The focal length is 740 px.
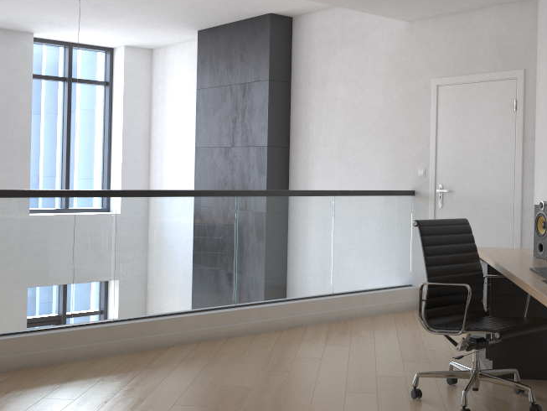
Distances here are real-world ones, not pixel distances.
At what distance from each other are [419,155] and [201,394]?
11.6ft

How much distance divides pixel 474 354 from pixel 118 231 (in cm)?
248

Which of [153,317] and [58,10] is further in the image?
[58,10]

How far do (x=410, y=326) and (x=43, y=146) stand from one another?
6.40 metres

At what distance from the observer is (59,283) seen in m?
4.89

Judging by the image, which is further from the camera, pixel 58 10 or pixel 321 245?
pixel 58 10

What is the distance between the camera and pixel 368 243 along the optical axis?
21.7 feet

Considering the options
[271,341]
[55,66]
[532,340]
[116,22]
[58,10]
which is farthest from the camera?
[55,66]

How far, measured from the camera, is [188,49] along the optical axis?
1010 cm

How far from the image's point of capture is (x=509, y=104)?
20.0ft

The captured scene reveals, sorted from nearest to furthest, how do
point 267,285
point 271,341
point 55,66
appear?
point 271,341
point 267,285
point 55,66

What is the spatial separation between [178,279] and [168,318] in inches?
11.5

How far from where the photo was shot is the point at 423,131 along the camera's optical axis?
6.85 m

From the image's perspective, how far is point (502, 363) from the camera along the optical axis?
460 cm

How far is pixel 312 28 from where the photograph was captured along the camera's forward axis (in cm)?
806

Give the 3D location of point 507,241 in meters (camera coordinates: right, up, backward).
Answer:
(1.95, -0.30, -6.15)

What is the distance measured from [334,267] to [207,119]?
347 cm

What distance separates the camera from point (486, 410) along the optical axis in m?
3.98

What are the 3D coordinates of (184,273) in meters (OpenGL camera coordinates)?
(-0.64, -0.49, -5.47)

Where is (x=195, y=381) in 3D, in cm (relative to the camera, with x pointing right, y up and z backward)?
(-46, -103, -446)

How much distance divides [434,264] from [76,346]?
92.9 inches

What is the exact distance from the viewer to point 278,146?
8301mm
